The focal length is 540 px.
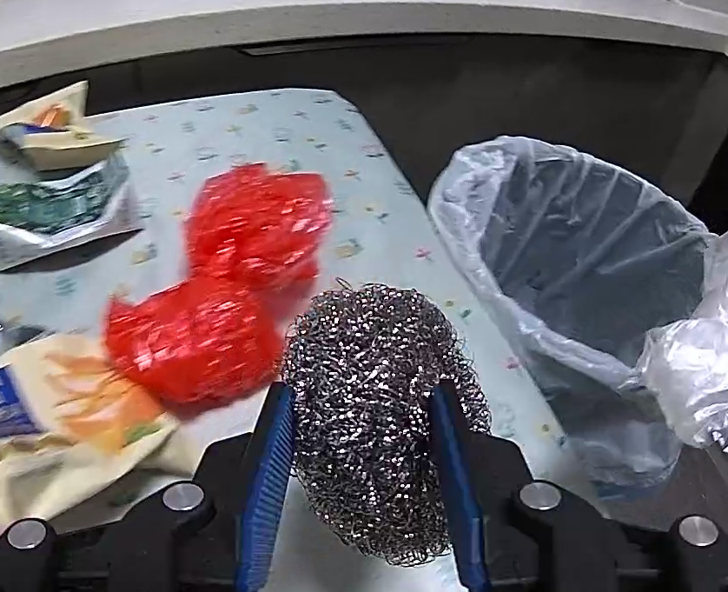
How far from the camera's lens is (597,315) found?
541 mm

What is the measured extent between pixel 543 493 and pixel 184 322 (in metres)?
0.201

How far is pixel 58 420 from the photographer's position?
211mm

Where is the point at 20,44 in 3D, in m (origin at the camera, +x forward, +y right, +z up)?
(0.392, -0.330, 0.233)

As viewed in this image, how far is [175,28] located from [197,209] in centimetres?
27.7

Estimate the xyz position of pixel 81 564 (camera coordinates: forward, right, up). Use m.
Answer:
(0.065, -0.042, -0.041)

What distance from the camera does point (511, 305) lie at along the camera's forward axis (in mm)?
324

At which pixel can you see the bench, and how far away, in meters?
(270, 125), 0.441 meters

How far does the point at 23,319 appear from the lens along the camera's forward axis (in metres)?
0.286

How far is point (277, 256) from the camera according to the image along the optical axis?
268 millimetres

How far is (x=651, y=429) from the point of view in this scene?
33.3 cm

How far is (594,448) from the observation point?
0.350m

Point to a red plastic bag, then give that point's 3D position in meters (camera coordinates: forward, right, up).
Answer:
(219, 300), at (0.251, -0.069, -0.003)

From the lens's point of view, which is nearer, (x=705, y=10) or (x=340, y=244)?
(x=340, y=244)

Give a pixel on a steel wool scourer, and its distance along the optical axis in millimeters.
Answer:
[376, 387], 113 millimeters

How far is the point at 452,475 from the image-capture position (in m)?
0.088

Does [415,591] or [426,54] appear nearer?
[415,591]

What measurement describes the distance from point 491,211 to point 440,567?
292 mm

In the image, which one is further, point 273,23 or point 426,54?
point 426,54

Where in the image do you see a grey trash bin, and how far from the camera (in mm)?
(583, 283), 536 mm

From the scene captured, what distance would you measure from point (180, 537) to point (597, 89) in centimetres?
87.7
